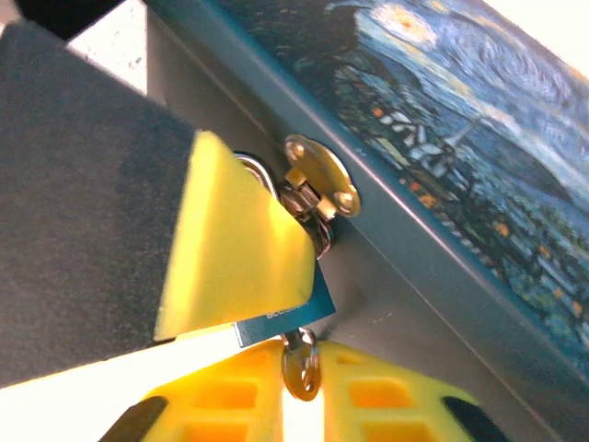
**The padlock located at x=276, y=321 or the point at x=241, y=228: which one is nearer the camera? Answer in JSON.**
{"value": "point at x=241, y=228"}

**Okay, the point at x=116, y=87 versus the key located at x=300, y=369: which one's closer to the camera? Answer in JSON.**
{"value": "point at x=116, y=87"}

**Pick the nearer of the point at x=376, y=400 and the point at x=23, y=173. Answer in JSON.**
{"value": "point at x=23, y=173"}

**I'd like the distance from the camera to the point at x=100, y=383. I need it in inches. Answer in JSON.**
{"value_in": 8}

